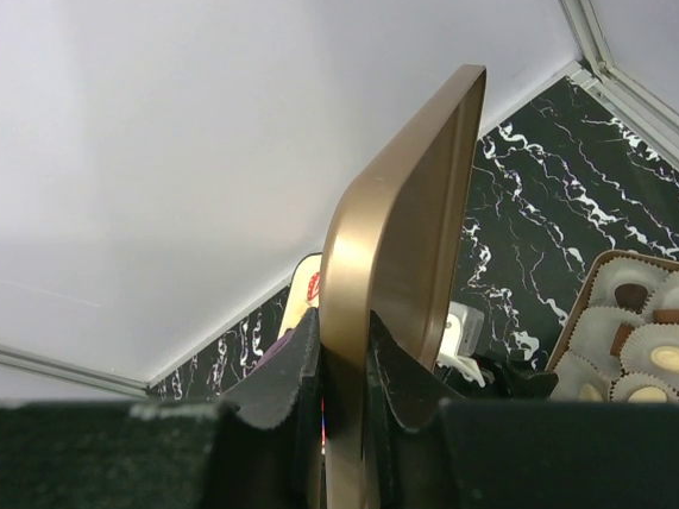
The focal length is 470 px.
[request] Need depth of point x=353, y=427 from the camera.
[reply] 119 millimeters.
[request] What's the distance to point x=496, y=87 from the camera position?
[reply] Roughly 754 millimeters.
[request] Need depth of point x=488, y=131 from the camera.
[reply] 777 millimeters from the camera.
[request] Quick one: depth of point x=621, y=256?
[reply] 516 millimeters.
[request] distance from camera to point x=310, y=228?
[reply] Depth: 901 millimeters.
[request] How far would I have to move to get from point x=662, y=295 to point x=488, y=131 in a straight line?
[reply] Around 398 millimeters.
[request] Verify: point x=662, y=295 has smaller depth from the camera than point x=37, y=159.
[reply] Yes
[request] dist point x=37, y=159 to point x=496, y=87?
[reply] I get 715 millimeters.
